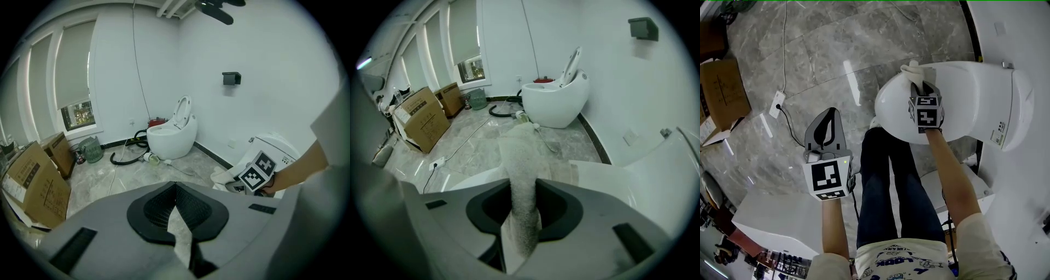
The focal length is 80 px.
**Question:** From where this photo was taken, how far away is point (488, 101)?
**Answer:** The z-distance from the camera to point (488, 101) is 62.9 in.

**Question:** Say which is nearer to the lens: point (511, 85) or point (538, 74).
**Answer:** Comparing point (511, 85) and point (538, 74), the smaller distance from the camera belongs to point (538, 74).

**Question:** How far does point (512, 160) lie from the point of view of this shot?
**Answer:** Looking through the camera, point (512, 160) is about 3.8 in away.

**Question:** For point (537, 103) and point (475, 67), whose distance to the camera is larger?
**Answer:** Of point (537, 103) and point (475, 67), the one farther from the camera is point (475, 67).

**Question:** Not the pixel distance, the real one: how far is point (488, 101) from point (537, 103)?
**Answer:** The 3D distance between point (488, 101) and point (537, 103) comes to 51.3 in.

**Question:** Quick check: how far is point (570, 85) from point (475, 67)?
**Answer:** As the crow flies, point (570, 85) to point (475, 67) is 80.0 in.

